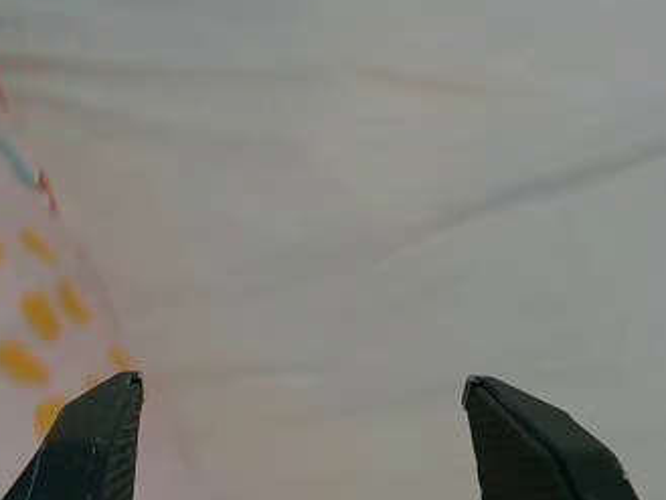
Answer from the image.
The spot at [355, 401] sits 31.9cm from the camera.
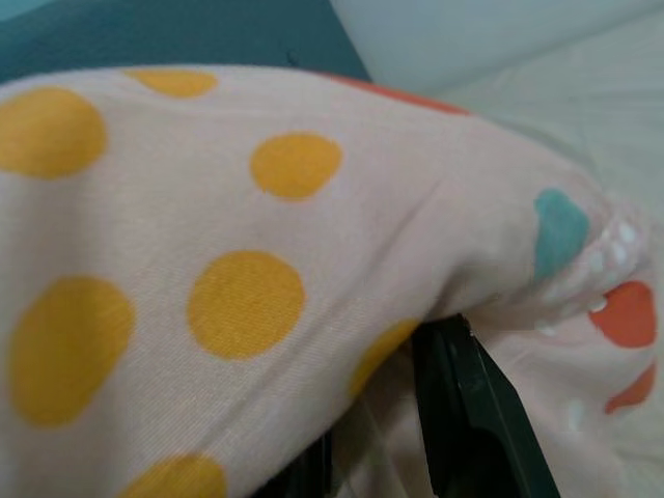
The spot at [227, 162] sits 6.6cm from the camera.
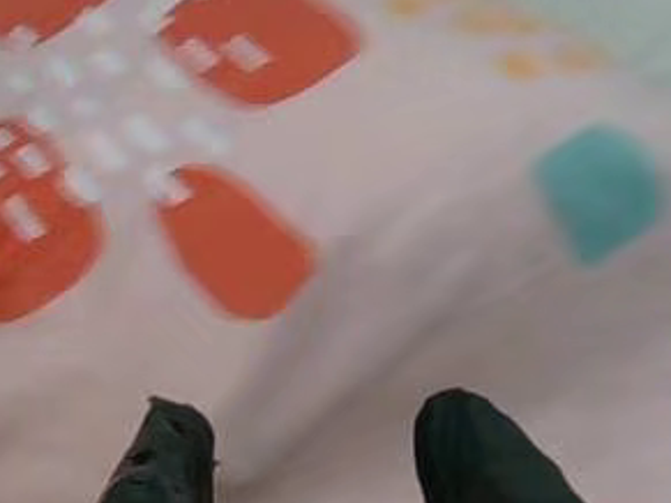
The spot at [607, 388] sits 40.5cm from the camera.
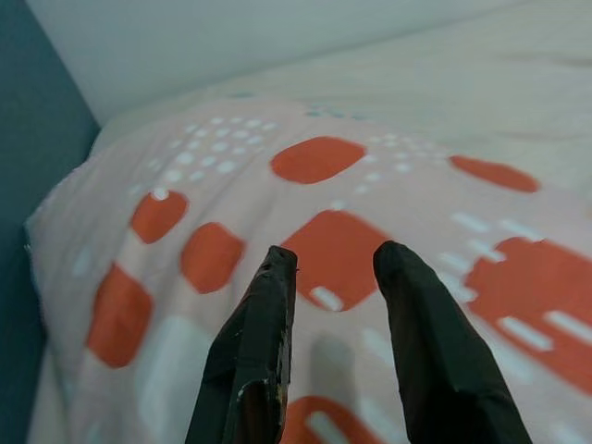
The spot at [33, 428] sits 34.8cm from the camera.
